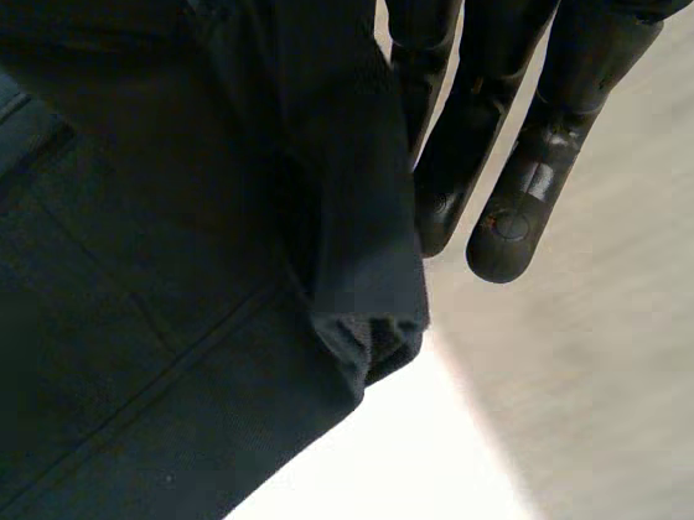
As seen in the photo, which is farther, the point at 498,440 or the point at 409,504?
the point at 498,440

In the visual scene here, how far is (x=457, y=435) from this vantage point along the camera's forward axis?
555 millimetres

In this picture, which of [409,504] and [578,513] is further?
[578,513]

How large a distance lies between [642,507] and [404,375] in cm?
34.5

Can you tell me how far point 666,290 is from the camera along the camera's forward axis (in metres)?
0.544

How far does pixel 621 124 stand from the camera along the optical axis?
54.9cm

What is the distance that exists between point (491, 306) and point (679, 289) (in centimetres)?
21.1

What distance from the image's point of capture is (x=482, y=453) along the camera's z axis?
58.1cm

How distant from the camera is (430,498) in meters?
0.452

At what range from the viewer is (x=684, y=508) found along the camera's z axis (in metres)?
0.555

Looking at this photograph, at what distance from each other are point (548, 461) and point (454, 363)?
0.172m

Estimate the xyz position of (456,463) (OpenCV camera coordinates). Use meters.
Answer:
(0.119, 0.221, 0.522)

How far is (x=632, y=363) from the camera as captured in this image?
567mm

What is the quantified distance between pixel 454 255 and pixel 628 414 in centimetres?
28.3

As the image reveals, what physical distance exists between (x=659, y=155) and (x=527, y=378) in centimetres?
30.6

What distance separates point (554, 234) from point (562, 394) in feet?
0.662

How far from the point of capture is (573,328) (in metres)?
0.595

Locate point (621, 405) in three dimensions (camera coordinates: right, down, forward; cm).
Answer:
(33.0, 17.5, 57.7)

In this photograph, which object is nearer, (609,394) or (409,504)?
(409,504)

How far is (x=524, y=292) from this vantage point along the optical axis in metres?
0.618

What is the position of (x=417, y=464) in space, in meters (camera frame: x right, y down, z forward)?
(0.067, 0.196, 0.461)
